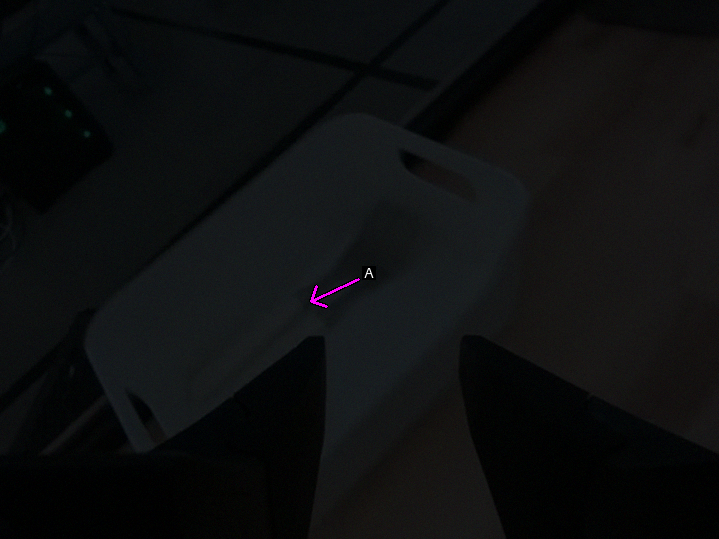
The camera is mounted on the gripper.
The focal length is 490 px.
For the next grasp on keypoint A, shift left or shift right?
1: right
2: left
2
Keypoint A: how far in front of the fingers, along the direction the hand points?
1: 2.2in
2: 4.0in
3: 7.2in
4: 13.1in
3
